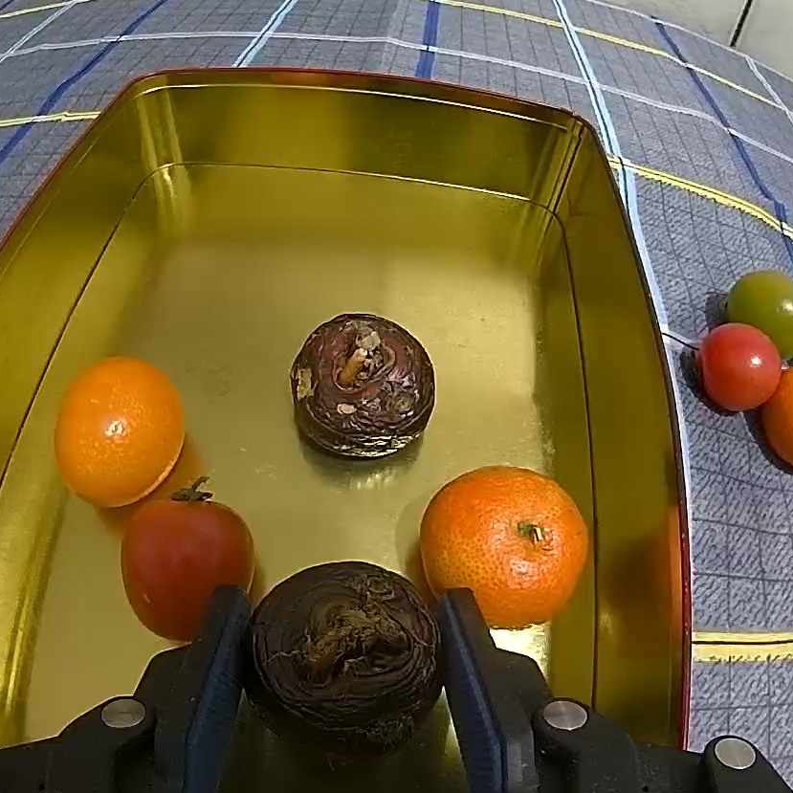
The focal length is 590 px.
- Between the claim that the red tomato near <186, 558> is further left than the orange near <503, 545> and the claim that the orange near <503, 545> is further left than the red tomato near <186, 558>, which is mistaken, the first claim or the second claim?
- the second claim
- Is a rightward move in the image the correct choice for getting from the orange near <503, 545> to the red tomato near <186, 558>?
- no
